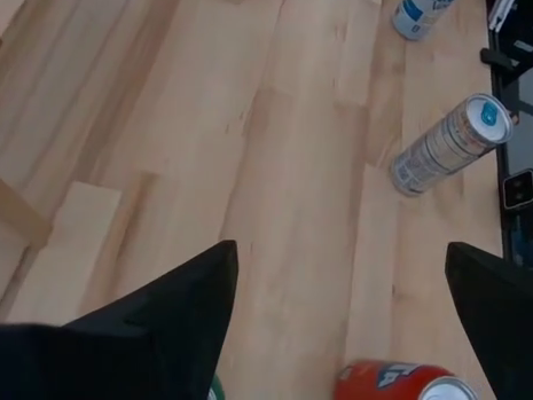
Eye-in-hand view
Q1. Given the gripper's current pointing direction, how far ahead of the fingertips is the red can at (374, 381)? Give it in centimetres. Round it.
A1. The red can at (374, 381): 12 cm.

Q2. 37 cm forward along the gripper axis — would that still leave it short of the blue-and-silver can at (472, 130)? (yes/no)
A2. no

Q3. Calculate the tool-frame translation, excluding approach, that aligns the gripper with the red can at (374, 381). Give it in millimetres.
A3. To line the gripper up with the red can at (374, 381) in its own frame, it should move 33 mm right and 172 mm down.

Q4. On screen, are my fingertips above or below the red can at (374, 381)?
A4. In the photo, the fingertips are above the red can at (374, 381).

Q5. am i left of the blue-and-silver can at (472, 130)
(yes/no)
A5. yes

